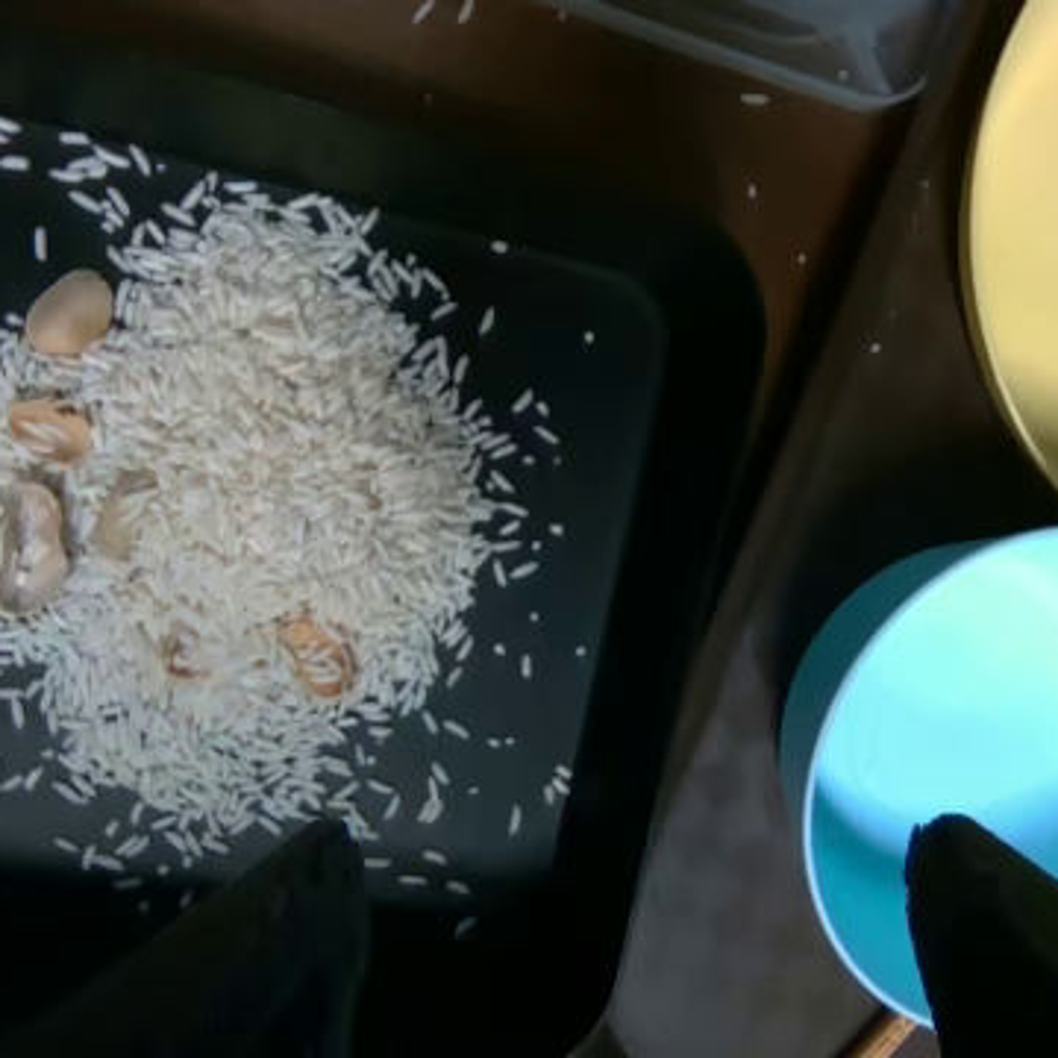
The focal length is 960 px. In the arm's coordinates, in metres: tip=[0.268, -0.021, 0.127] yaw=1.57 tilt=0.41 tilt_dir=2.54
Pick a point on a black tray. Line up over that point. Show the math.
Black tray: at (598, 530)
Going straight down, the gripper lands at: (490, 604)
Gap right in the picture ≈ 0.026 m
Gap up in the picture ≈ 0.017 m
Picture right, in the arm's axes = (cos(yaw), sin(yaw)) = (cos(1.57), sin(1.57)) = (0.001, 1.000)
Picture up, in the arm's axes = (-sin(yaw), cos(yaw)) = (-1.000, 0.001)
Move = gap right × picture right + gap up × picture up = 0.026 × (0.001, 1.000) + 0.017 × (-1.000, 0.001) = (-0.017, 0.026) m
New position = tip + move = (0.268, -0.021) + (-0.017, 0.026) = (0.251, 0.005) m
Length of the move = √((-0.017)² + 0.026²) = 0.031 m
Already lined up (within 0.02 m)? 0.031 ≥ 0.02, so no
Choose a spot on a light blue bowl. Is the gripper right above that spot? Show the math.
Light blue bowl: at (1050, 733)
Going straight down, the gripper lands at: (490, 604)
Gap right in the picture ≈ 0.152 m
Gap up in the picture ≈ -0.041 m
Picture right, in the arm's axes = (cos(yaw), sin(yaw)) = (cos(1.57), sin(1.57)) = (0.001, 1.000)
Picture up, in the arm's axes = (-sin(yaw), cos(yaw)) = (-1.000, 0.001)
Move = gap right × picture right + gap up × picture up = 0.152 × (0.001, 1.000) + (-0.041) × (-1.000, 0.001) = (0.041, 0.152) m
New position = tip + move = (0.268, -0.021) + (0.041, 0.152) = (0.309, 0.131) m
Length of the move = √(0.041² + 0.152²) = 0.157 m
Lined up (within 0.02 m)? 0.157 ≥ 0.02, so no
